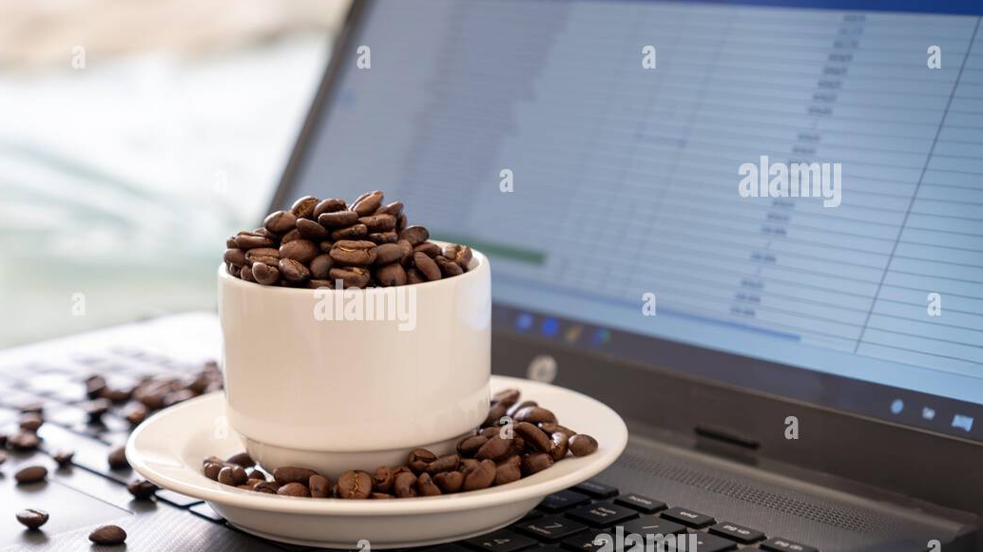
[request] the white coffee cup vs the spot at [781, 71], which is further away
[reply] The spot at [781, 71] is deeper.
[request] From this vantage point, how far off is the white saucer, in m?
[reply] That's 0.465 meters.
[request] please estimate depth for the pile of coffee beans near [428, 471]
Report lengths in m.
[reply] Maybe 0.484 meters.
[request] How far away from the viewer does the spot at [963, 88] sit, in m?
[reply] Around 0.531 meters.
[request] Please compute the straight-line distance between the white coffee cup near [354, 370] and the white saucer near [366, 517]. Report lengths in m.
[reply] Close to 0.038 meters.
